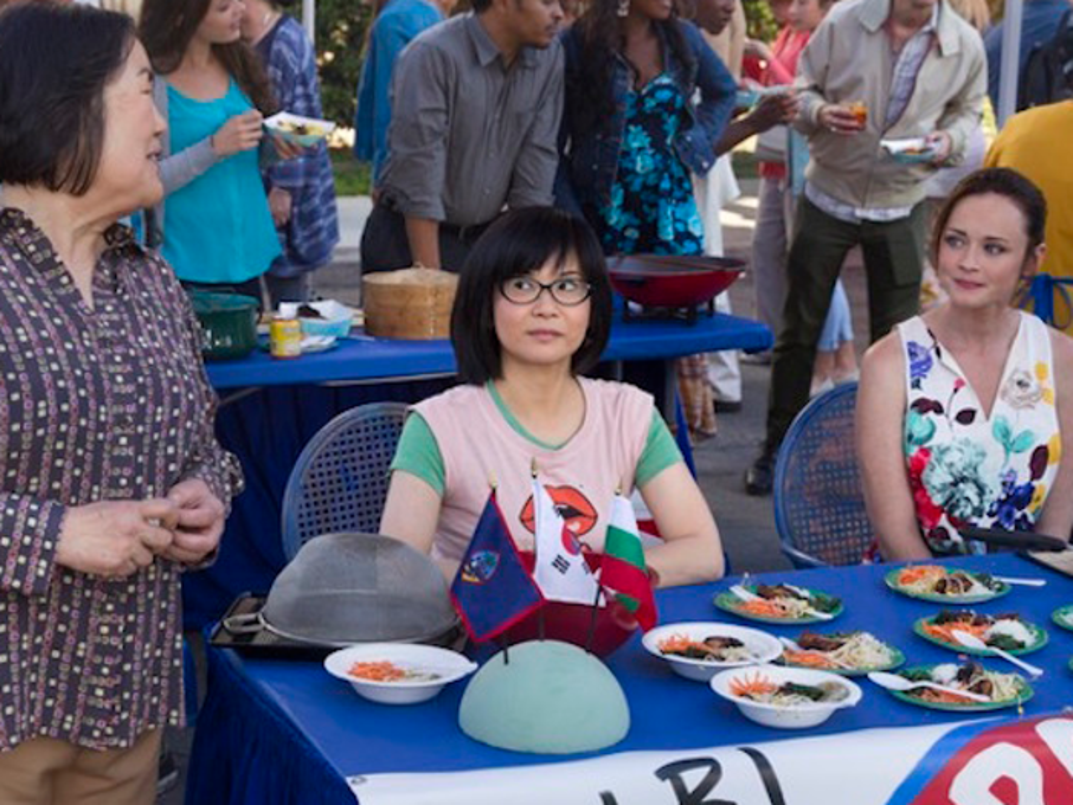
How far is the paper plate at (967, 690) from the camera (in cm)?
470.4
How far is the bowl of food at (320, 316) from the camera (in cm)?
915.4
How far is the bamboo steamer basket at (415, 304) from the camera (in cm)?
916.8
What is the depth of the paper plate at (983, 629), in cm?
519.6
